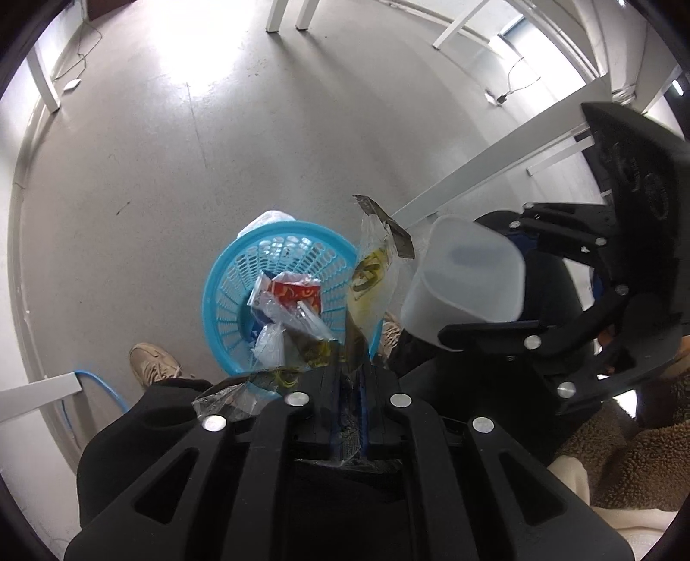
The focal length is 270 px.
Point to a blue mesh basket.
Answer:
(228, 275)

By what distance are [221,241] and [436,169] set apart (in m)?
0.654

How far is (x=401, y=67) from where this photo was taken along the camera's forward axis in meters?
0.827

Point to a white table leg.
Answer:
(483, 172)

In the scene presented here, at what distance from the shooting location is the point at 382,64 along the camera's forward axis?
78.5 centimetres

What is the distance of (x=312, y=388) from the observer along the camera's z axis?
0.309 feet

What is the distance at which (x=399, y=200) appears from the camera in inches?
26.29

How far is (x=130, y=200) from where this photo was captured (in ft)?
1.427

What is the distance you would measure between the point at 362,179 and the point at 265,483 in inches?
26.64

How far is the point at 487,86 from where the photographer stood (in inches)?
45.03

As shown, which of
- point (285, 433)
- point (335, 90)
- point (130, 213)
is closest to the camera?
point (285, 433)

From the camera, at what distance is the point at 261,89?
0.578 meters

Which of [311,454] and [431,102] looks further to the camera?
[431,102]

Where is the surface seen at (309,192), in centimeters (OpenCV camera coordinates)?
(-8.7, -21.8, 58.4)

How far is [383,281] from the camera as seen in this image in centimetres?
10.7

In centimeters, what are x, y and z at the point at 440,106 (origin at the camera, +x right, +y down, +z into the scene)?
(37.5, -72.6, 84.9)

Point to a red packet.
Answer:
(298, 294)

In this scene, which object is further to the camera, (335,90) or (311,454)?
(335,90)

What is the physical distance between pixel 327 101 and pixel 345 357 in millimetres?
790

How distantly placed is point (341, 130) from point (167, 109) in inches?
19.82
